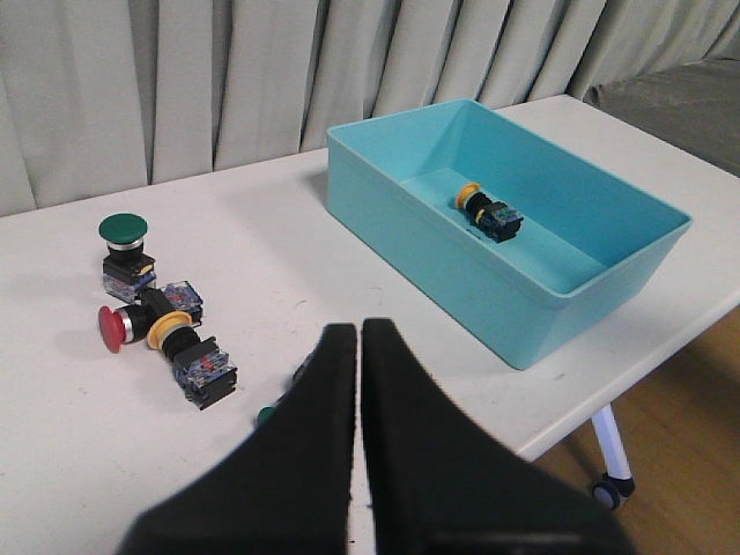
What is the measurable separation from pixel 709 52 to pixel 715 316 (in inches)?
44.11

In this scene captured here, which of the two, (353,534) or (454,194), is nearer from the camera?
(353,534)

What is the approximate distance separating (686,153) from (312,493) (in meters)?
1.038

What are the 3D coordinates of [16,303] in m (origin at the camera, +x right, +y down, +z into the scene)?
(-0.320, 0.047, 0.518)

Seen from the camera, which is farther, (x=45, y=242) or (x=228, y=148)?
(x=228, y=148)

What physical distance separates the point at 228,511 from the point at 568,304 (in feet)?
1.389

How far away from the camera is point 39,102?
505mm

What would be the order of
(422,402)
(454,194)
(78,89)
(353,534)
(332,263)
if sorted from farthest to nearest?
(454,194), (332,263), (78,89), (353,534), (422,402)

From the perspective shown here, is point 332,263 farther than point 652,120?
No

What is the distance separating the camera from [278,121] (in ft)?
2.221

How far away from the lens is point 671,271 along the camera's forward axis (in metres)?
0.670

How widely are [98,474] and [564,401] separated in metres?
0.370

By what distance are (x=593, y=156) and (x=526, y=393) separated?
1.731 feet

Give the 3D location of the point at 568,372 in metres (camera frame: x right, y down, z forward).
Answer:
(0.181, 0.110, 0.520)

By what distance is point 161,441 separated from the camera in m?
0.424

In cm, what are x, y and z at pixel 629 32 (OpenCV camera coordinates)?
(48.6, -41.0, 107.2)

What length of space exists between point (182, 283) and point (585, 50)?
86.5cm

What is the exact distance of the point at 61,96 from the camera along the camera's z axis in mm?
513

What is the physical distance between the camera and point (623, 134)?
96.5cm

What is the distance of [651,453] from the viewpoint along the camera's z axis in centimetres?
143.5

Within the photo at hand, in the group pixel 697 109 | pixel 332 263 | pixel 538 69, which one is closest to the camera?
pixel 332 263

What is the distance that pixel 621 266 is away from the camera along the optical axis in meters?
0.486

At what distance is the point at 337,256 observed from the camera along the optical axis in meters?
0.617
